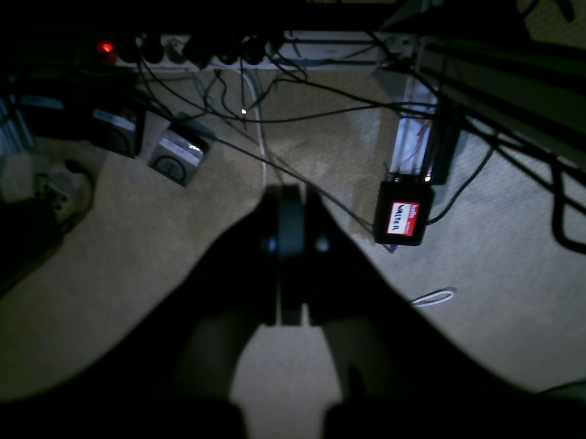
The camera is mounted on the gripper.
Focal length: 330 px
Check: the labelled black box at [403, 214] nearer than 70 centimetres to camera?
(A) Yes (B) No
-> A
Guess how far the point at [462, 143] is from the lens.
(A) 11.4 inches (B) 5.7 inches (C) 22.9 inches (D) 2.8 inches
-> C
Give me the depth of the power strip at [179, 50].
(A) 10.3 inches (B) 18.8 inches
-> B
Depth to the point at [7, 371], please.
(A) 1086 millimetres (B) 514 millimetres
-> A
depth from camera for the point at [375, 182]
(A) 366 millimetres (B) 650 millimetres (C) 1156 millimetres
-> B
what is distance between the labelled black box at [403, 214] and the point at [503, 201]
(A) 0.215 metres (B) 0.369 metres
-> A
